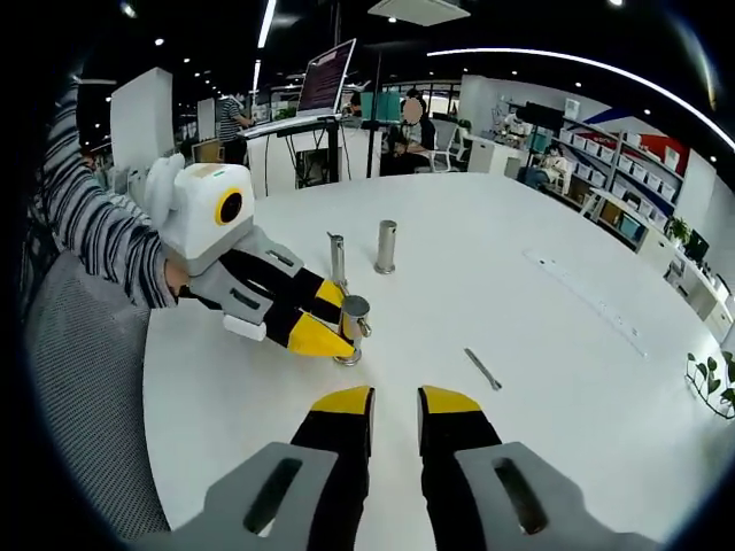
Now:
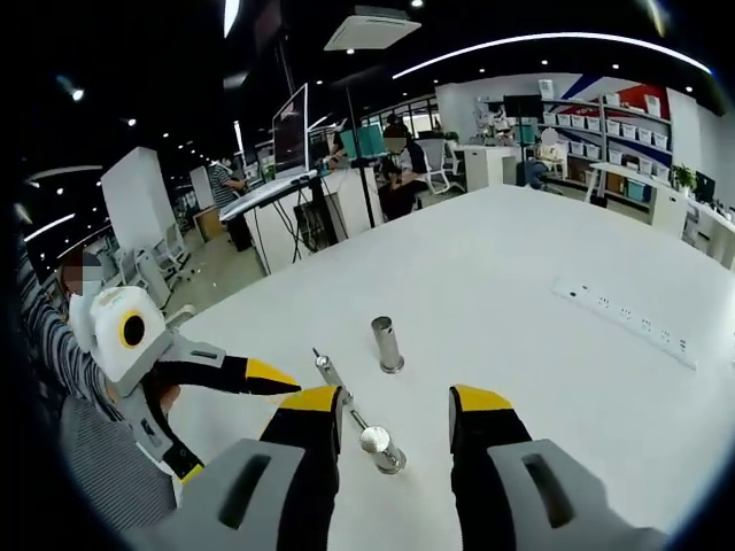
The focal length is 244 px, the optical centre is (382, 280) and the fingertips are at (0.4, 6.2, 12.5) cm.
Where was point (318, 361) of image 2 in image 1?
[333, 240]
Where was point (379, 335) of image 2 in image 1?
[383, 234]
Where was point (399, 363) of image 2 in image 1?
[390, 267]
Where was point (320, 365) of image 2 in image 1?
[334, 240]
